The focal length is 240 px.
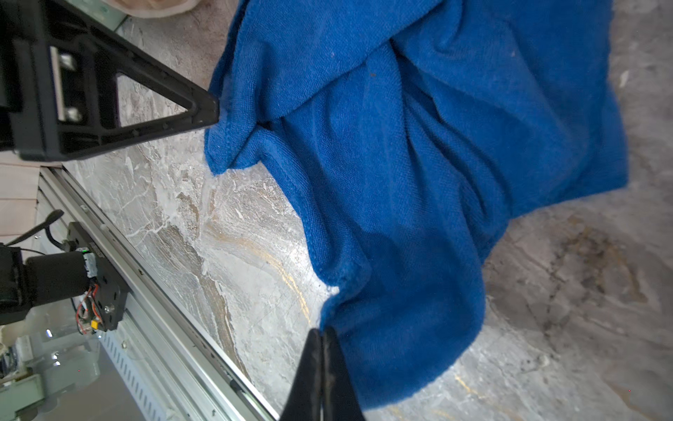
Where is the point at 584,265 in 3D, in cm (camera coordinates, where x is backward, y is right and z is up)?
(-10.9, 12.2, -2.5)

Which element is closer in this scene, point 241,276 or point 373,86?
point 373,86

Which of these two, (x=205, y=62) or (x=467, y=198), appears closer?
(x=467, y=198)

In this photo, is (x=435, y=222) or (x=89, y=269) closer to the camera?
(x=435, y=222)

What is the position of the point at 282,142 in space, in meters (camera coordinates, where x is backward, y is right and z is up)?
(-0.160, -0.026, 0.041)

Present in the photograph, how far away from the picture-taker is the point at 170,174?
268 millimetres

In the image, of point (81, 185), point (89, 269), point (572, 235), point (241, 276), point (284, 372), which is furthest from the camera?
point (81, 185)

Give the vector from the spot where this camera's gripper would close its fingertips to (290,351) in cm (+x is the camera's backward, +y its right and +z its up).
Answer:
(-9.5, -2.4, -5.9)

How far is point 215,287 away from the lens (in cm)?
23.2

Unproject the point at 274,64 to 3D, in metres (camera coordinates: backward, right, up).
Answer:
(-0.156, -0.031, 0.088)

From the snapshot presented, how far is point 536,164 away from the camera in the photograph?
0.102 meters

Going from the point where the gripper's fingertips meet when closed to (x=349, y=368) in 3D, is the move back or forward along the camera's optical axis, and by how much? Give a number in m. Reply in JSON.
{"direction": "back", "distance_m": 0.024}

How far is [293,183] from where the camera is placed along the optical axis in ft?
0.512

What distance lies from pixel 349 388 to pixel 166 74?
6.44 inches

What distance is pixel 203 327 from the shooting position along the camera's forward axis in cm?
24.1

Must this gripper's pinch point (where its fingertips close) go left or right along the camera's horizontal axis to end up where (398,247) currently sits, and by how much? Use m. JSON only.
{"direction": "right", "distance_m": 0.045}

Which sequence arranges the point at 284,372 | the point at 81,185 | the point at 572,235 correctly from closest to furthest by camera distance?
1. the point at 572,235
2. the point at 284,372
3. the point at 81,185

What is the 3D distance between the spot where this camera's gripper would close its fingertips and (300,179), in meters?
0.089

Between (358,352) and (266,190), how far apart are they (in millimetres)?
138

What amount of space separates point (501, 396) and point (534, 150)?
0.392 feet

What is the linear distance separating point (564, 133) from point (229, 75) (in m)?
0.192

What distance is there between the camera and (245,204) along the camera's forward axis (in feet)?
0.694

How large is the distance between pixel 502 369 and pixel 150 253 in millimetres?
350

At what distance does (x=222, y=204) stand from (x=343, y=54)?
16.3 centimetres

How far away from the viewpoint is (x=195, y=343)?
10.57 inches

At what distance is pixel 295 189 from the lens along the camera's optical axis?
156 mm

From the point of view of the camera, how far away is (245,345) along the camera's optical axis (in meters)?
0.214
